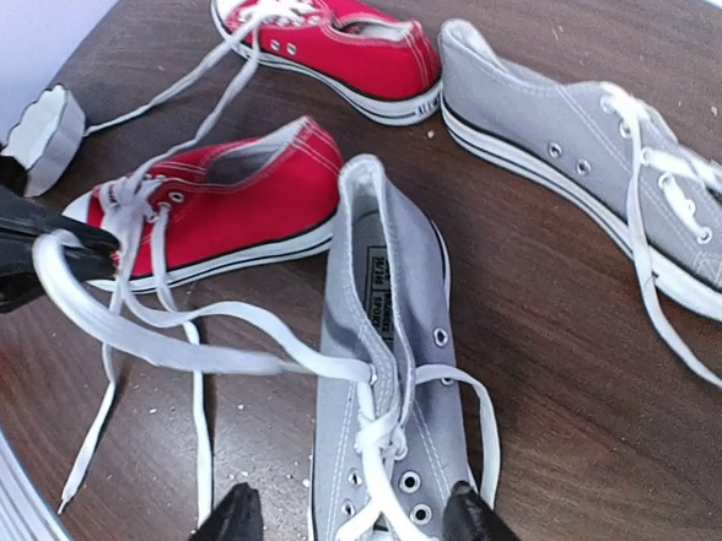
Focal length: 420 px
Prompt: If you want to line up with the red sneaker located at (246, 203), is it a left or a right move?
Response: left

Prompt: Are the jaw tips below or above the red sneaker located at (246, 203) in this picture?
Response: below

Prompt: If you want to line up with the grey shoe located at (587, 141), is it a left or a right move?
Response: right

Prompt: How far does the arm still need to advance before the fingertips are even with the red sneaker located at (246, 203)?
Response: 16.9 centimeters

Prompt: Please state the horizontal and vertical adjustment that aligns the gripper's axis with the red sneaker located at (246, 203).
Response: left 5.9 centimeters, up 3.4 centimeters

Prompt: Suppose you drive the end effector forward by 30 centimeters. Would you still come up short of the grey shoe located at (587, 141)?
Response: no

